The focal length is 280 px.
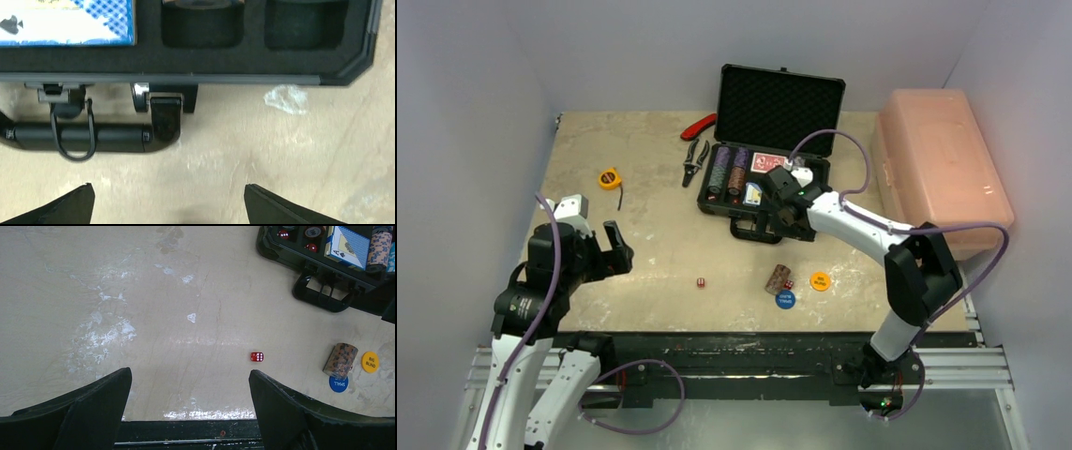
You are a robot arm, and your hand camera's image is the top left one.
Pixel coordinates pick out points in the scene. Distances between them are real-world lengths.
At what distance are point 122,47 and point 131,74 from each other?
0.047 feet

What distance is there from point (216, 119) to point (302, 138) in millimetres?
65

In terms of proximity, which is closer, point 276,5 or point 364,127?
point 276,5

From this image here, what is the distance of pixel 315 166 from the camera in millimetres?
220

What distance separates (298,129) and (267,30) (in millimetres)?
91

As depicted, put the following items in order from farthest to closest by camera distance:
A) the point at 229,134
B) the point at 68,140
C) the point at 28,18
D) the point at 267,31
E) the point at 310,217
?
1. the point at 229,134
2. the point at 68,140
3. the point at 267,31
4. the point at 28,18
5. the point at 310,217

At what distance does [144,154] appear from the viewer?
0.695 feet

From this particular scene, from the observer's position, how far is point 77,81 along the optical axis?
0.14 metres

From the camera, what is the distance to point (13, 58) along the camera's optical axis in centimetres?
13.8

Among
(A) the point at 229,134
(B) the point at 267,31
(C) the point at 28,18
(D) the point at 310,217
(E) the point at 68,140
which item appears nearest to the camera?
(D) the point at 310,217

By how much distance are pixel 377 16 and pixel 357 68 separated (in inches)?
1.03

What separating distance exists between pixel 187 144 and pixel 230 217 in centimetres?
7.2

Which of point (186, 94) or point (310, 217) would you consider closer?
point (310, 217)

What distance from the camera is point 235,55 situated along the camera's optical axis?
14.5 cm

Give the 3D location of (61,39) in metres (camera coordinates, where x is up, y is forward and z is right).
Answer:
(0.035, 0.131, -0.066)

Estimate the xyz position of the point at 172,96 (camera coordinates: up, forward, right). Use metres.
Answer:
(0.009, 0.158, -0.015)

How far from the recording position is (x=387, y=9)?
19.7 centimetres

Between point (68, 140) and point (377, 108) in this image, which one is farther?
point (377, 108)

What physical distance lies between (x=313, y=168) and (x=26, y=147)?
0.698 feet

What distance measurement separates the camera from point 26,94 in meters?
0.20

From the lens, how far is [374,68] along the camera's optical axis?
8.07 inches

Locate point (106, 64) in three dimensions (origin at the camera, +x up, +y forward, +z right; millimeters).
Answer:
(25, 142, -47)

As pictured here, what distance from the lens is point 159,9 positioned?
0.14 meters
